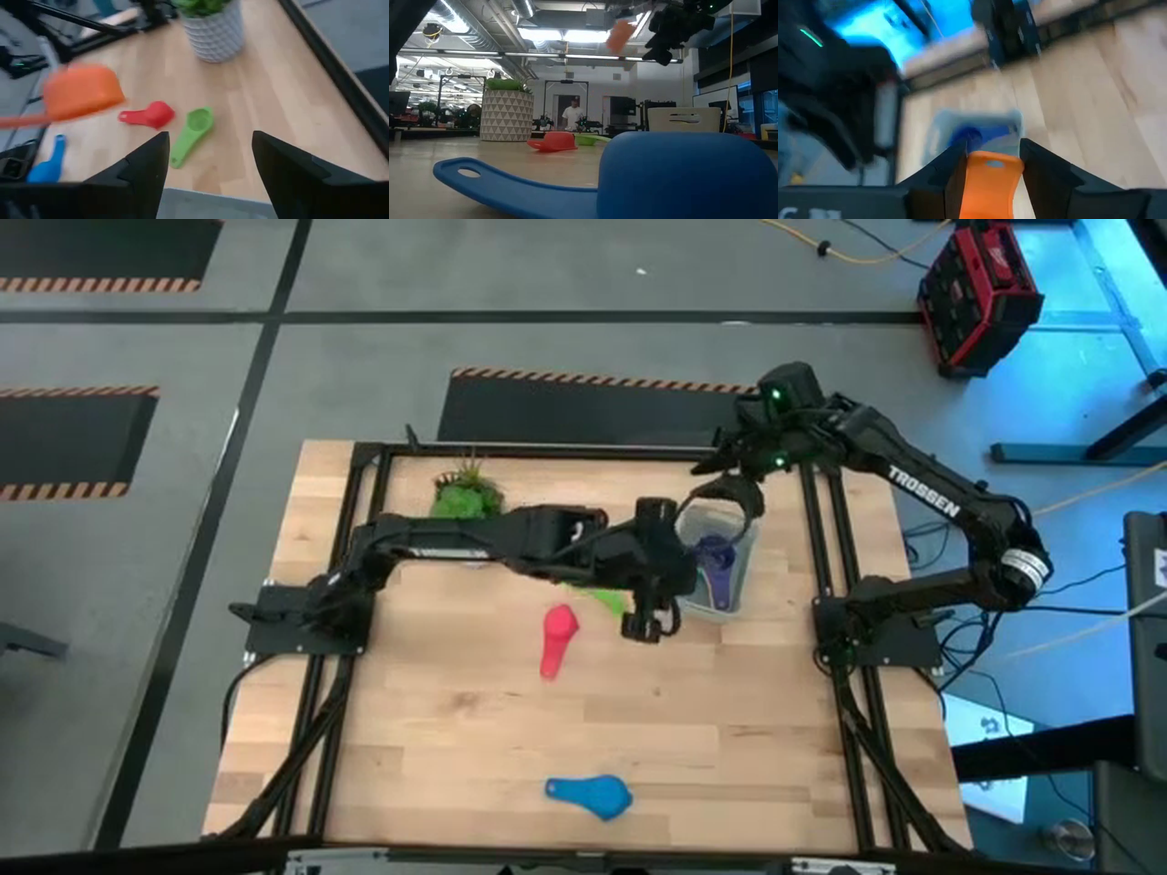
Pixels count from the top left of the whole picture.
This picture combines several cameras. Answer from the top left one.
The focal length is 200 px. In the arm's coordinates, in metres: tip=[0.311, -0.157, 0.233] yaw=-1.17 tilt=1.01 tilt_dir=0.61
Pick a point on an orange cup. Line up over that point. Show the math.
Orange cup: at (82, 91)
Spot straight below the gripper: (246, 202)
Offset right in the image ≈ -0.122 m
Offset up in the image ≈ 0.070 m
Image right, in the arm's axes = (cos(yaw), sin(yaw)) = (cos(-1.17), sin(-1.17)) = (0.390, -0.921)
Image up, in the arm's axes = (-sin(yaw), cos(yaw)) = (0.921, 0.390)
Move = offset right × image right + offset up × image up = -0.122 × (0.390, -0.921) + 0.070 × (0.921, 0.390) = (0.017, 0.140) m
New position = tip + move = (0.311, -0.157) + (0.017, 0.140) = (0.328, -0.017) m
Length of the move = √(0.017² + 0.140²) = 0.141 m
Lined up to begin with (within 0.02 m)? 0.141 ≥ 0.02, so no
